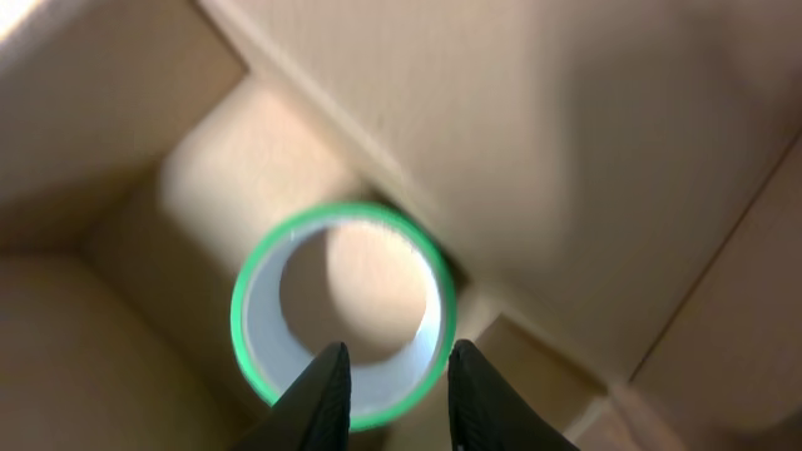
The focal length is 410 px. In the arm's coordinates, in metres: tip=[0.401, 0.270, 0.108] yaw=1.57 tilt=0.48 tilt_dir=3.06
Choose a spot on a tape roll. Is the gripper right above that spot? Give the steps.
Tape roll: pixel (394, 381)
Spot straight below the gripper: (389, 302)
Error right in the image: about 0.002 m
Error up in the image: about -0.030 m
Image right, in the arm's axes = (cos(yaw), sin(yaw)) = (cos(1.57), sin(1.57)) = (0.001, 1.000)
Image up, in the arm's axes = (-sin(yaw), cos(yaw)) = (-1.000, 0.001)
Move = error right * image right + error up * image up = 0.002 * (0.001, 1.000) + (-0.030) * (-1.000, 0.001) = (0.030, 0.002) m
Goal = tip + move = (0.401, 0.270) + (0.030, 0.002) = (0.431, 0.272) m
Distance to move = sqrt(0.030^2 + 0.002^2) = 0.030 m
Lined up (within 0.02 m)? 0.030 >= 0.02, so no
